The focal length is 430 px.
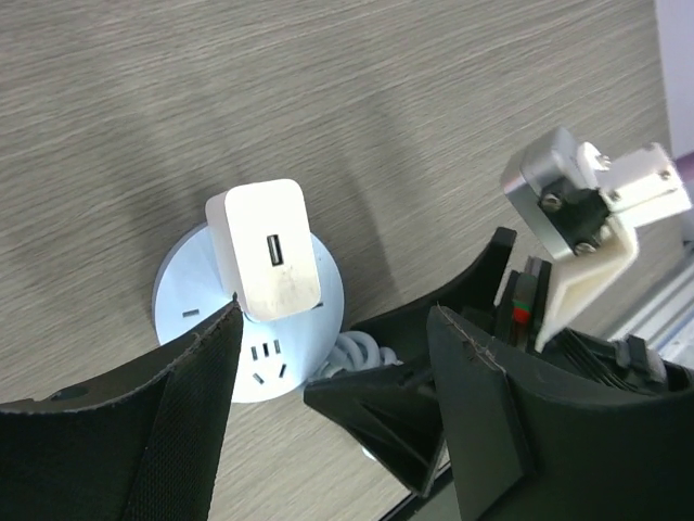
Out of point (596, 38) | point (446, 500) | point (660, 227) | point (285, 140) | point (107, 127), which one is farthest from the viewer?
point (660, 227)

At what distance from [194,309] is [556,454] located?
0.180m

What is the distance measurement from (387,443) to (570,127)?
1.042 ft

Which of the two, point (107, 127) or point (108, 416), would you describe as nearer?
point (108, 416)

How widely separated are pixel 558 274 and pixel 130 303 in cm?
20.3

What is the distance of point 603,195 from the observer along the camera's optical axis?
0.134 meters

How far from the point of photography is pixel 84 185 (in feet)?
0.676

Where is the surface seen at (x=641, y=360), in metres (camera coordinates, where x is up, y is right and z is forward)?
(-0.041, 0.122, 0.175)

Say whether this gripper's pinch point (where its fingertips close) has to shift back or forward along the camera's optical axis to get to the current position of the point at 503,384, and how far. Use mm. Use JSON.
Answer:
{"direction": "back", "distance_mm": 65}

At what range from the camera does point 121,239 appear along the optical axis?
217mm

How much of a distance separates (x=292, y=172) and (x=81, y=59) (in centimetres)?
11.6

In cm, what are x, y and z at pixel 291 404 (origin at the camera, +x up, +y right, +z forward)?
(-9.1, -3.7, 27.3)

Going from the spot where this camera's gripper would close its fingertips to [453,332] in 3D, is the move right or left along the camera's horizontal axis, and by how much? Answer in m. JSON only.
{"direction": "right", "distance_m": 0.033}

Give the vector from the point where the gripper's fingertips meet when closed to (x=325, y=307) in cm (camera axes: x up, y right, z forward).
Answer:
(-0.7, -0.9, 9.4)

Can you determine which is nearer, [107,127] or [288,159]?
[107,127]

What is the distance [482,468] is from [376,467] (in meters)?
0.240

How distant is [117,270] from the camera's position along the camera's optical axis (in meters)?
0.217

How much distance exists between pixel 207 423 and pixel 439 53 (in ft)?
0.933

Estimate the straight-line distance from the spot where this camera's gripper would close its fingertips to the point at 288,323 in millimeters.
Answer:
87

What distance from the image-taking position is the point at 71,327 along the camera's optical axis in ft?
0.690

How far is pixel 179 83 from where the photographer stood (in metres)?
0.221

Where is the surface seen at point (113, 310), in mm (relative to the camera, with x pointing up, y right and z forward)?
(-25, -121, 218)

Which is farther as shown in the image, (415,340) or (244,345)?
(415,340)

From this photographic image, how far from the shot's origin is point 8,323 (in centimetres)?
19.8

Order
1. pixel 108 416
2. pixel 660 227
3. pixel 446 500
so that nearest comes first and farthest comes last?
pixel 108 416, pixel 446 500, pixel 660 227

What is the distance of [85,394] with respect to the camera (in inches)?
3.00

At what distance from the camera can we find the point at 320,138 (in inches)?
10.30
